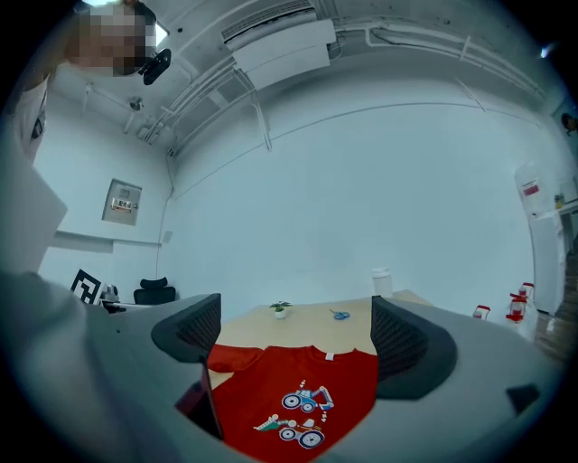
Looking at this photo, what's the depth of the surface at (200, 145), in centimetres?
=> It's roughly 158.3 centimetres from the lens.
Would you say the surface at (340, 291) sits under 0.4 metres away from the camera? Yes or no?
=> No
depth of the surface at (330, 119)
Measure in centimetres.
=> 94.5 centimetres.
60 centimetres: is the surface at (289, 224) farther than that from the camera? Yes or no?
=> Yes
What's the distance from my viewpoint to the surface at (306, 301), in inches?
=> I'd say 32.2 inches.
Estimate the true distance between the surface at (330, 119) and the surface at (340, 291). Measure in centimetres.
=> 132.1 centimetres or so.
